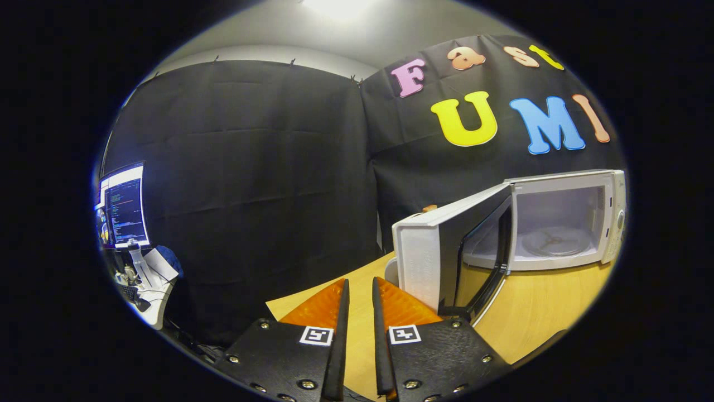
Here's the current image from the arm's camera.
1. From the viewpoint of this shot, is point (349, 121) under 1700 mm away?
Yes.
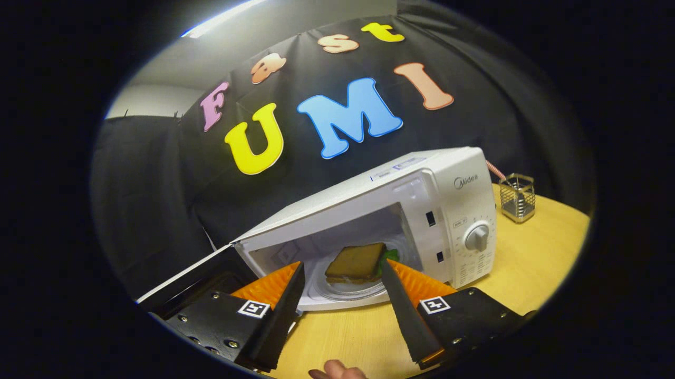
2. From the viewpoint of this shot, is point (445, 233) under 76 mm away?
No.
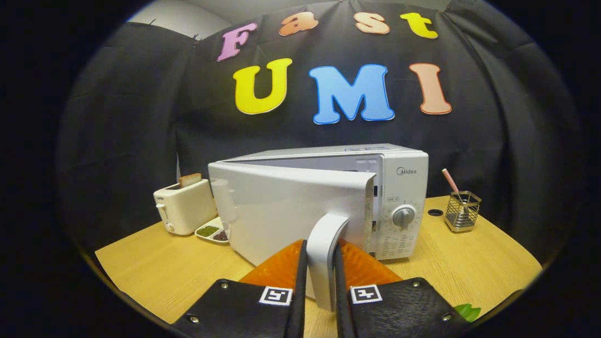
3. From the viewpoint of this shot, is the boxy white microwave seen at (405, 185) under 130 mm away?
No.
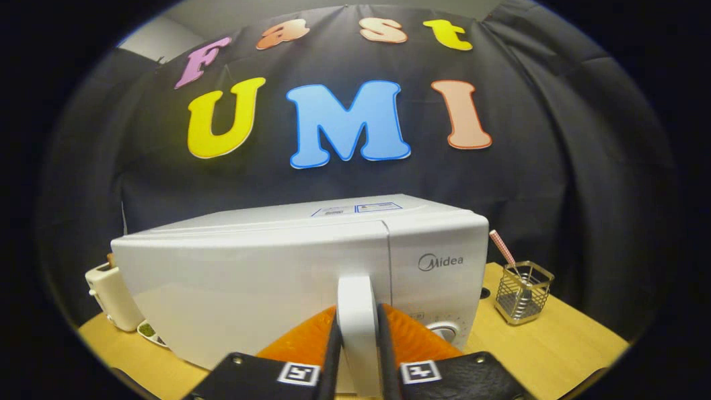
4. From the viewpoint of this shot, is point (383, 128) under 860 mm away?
Yes.
